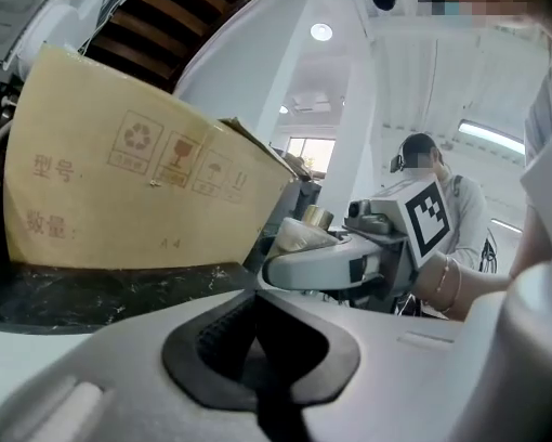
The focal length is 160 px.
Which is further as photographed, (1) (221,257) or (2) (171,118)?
(1) (221,257)

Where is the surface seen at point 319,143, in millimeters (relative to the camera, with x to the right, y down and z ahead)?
(1239, -2102, 4180)

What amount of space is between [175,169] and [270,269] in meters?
0.192

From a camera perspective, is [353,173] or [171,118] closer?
[171,118]

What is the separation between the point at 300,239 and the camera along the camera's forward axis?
14.0 centimetres

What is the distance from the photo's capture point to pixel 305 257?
0.119 meters

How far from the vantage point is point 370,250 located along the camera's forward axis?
12.5cm

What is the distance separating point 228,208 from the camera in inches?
12.21

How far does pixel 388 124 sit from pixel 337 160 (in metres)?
2.177

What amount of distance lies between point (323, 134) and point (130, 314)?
485.0cm

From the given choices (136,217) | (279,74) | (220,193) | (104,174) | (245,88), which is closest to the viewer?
(104,174)

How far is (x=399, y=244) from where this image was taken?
123mm

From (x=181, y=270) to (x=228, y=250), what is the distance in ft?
0.401

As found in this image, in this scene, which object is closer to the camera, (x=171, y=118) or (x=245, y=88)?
(x=171, y=118)

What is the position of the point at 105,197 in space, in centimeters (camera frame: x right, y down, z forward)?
(-21.6, -2.7, 14.2)

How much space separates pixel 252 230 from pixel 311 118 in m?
4.565

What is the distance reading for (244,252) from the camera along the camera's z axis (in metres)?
0.434

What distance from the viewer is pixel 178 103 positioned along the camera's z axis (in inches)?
6.20

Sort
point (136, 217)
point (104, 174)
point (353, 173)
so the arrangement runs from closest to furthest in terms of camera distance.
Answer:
point (104, 174) < point (136, 217) < point (353, 173)

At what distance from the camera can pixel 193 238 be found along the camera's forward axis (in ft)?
0.914

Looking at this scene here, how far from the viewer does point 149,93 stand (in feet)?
0.416

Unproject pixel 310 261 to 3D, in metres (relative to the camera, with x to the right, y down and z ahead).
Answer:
(0.025, 0.029, 0.117)

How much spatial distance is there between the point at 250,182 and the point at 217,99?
33.45 inches
